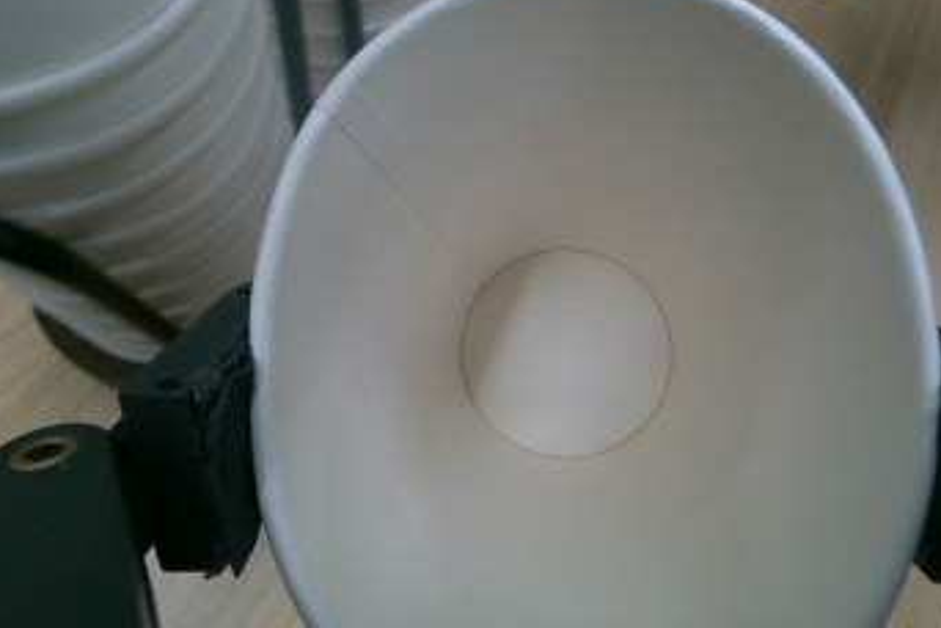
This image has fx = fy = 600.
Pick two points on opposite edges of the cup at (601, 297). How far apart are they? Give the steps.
Real size ≈ 8.0 cm
Edges: (254, 297), (931, 297)
Size in pixels = 931 − 254 = 677 px
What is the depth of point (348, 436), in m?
0.089
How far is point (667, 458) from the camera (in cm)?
11.3
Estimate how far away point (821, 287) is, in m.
0.080
